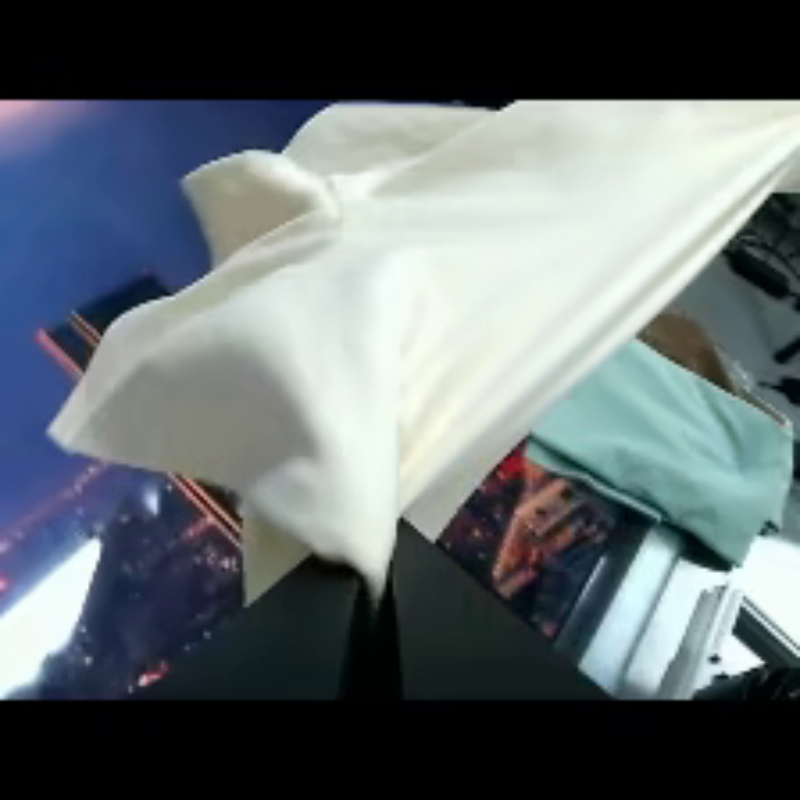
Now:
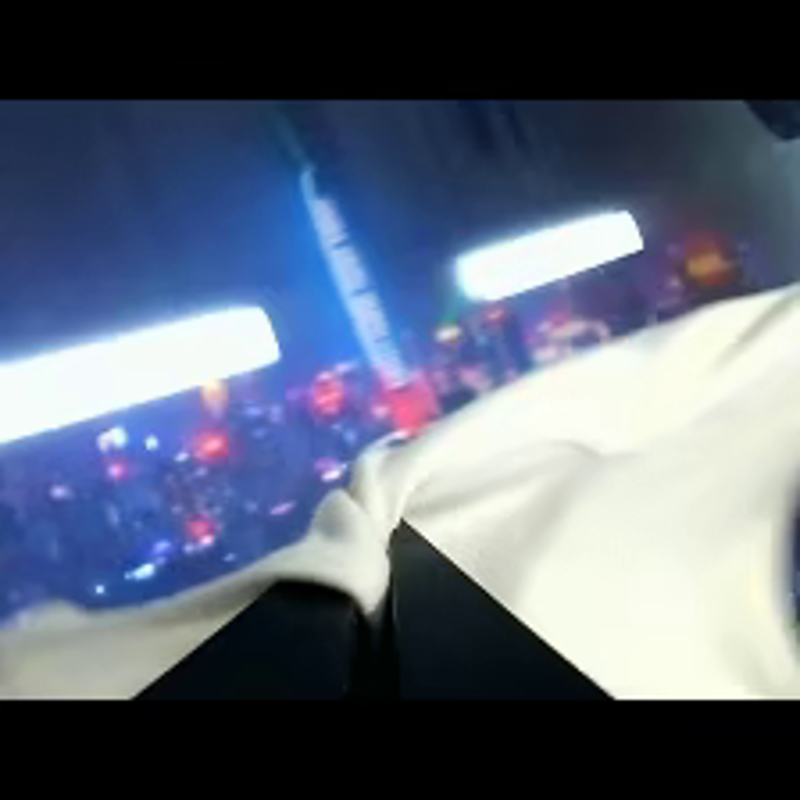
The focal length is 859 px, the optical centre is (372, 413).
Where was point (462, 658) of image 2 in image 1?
on the gripper
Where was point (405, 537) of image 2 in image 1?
on the gripper
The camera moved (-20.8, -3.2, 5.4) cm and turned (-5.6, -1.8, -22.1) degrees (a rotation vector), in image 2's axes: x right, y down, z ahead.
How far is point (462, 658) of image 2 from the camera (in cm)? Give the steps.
Same point in image 1: it moves with the camera, so can't triangulate
Depth by eye ≈ 12.2 cm
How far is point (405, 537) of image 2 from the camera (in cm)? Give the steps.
Same point in image 1: it moves with the camera, so can't triangulate
Depth by eye ≈ 15.7 cm
